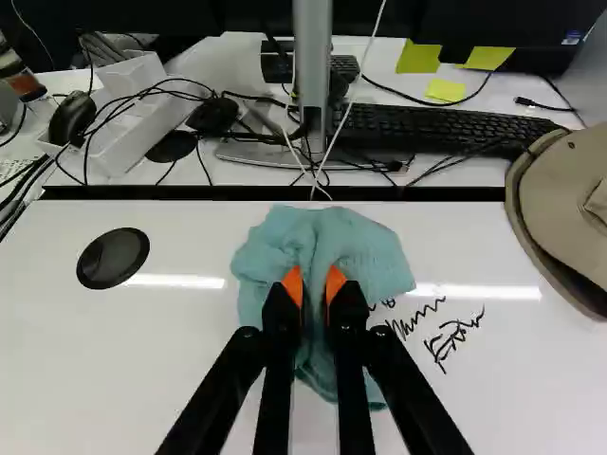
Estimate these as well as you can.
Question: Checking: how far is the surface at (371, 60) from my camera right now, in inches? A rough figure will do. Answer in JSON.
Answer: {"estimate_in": 23}

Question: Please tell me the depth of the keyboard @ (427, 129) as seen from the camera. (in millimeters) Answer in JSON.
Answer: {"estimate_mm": 376}

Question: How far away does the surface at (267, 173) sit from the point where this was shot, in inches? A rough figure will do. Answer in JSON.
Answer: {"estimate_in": 14}

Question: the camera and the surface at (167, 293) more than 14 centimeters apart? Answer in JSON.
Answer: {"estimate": true}

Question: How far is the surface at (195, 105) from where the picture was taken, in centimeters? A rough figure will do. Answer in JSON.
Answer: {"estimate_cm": 45}

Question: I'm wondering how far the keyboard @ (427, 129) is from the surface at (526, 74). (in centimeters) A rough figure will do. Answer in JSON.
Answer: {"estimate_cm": 45}

